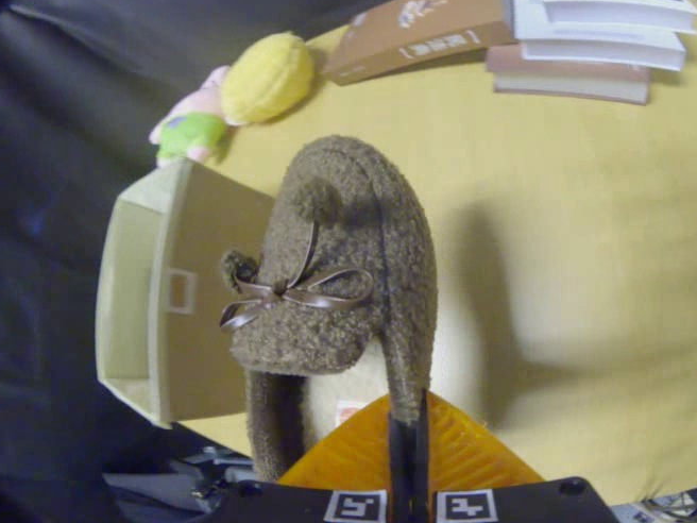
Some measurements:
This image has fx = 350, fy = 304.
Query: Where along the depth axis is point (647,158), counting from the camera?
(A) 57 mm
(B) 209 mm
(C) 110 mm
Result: (B)
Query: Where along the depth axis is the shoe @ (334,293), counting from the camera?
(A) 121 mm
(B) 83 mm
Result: (A)
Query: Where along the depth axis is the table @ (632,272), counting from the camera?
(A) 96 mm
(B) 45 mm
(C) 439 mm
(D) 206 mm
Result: (D)
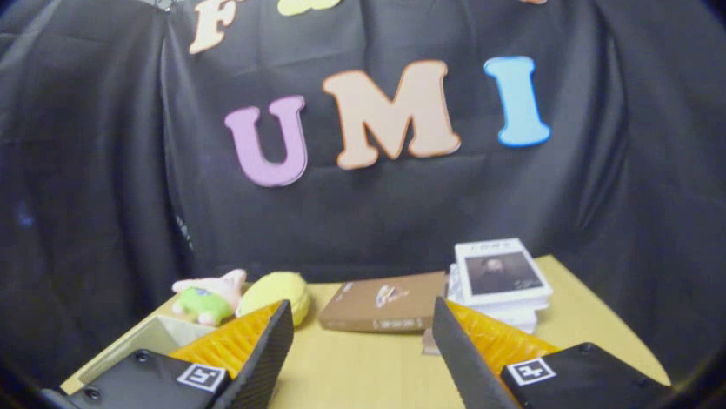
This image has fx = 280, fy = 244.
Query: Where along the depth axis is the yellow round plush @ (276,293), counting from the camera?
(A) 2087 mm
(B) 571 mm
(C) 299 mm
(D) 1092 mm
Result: (B)
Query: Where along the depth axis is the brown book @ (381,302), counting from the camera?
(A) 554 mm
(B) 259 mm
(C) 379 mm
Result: (A)
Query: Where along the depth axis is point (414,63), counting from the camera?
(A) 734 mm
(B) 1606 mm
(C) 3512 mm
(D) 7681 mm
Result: (A)
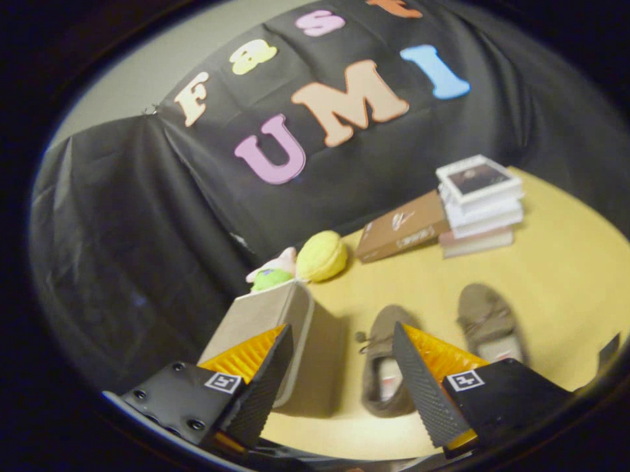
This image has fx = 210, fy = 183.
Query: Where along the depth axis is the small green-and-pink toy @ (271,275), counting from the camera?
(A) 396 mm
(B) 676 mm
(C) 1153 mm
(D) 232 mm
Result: (B)
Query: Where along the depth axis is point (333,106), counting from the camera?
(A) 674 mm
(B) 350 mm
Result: (A)
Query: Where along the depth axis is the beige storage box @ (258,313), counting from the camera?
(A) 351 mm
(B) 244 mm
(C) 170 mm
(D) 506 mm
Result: (A)
